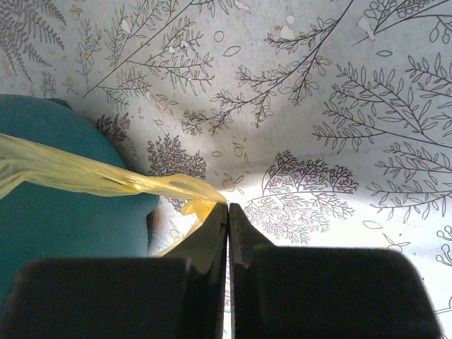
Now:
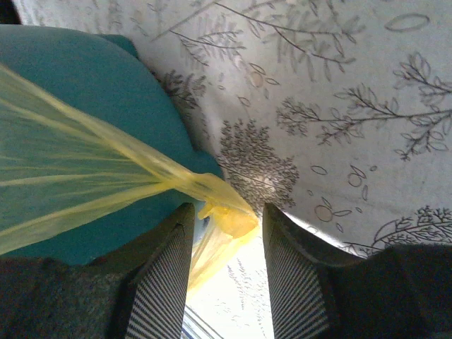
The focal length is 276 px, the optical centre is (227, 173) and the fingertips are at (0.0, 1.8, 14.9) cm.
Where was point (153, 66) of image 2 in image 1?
[87, 116]
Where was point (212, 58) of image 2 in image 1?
[131, 98]
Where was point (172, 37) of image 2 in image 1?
[99, 90]
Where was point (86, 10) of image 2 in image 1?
[21, 86]
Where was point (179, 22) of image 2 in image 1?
[103, 78]
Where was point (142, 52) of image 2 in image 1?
[76, 108]
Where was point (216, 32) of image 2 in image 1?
[130, 79]
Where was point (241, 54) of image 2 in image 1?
[150, 90]
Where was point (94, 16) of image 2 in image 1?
[30, 89]
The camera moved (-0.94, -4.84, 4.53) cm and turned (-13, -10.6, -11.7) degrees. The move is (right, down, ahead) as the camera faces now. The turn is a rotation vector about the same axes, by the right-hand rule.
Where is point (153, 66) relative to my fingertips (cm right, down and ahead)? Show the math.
Match in image 1: (87, 116)
Lens distortion: small
Corrected for the turn = (87, 116) rotated by (13, 10.6, 11.7) degrees = (158, 30)
Parallax in y = 30 − 66 = -36 px
Pixels from centre = 30 − 173 = -143 px
Depth = (focal length × move down − pixels from centre × move ahead) ÷ parallax = (276 × (-4.84) − (-143) × 4.53) ÷ (-36) = (-1335.84 − (-647.79)) ÷ (-36) = -688.05 ÷ (-36) = 19.1 cm
Right of the camera = (x − centre x) × depth ÷ focal length = (153 − 227) × 19.1 ÷ 276 = -5.1 cm
Down from the camera = (y − centre y) × depth ÷ focal length = (66 − 173) × 19.1 ÷ 276 = -7.4 cm
Offset = (right, down, depth) − fingertips = (-5.1, -7.4, 19.1) − (0.0, 1.8, 14.9) = (-5.1, -9.2, 4.2) cm
Between the fingers? no
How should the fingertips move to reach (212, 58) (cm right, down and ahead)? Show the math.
Match in image 1: (131, 98)
Lens distortion: small
Corrected for the turn = (131, 98) rotated by (13, 10.6, 11.7) degrees = (203, 16)
Parallax in y = 16 − 58 = -42 px
Pixels from centre = 16 − 173 = -157 px
Depth = (focal length × move down − pixels from centre × move ahead) ÷ parallax = (276 × (-4.84) − (-157) × 4.53) ÷ (-42) = (-1335.84 − (-711.21)) ÷ (-42) = -624.63 ÷ (-42) = 14.9 cm
Right of the camera = (x − centre x) × depth ÷ focal length = (212 − 227) × 14.9 ÷ 276 = -0.8 cm
Down from the camera = (y − centre y) × depth ÷ focal length = (58 − 173) × 14.9 ÷ 276 = -6.2 cm
Offset = (right, down, depth) − fingertips = (-0.8, -6.2, 14.9) − (0.0, 1.8, 14.9) = (-0.8, -8.0, 0.0) cm
Between the fingers? no
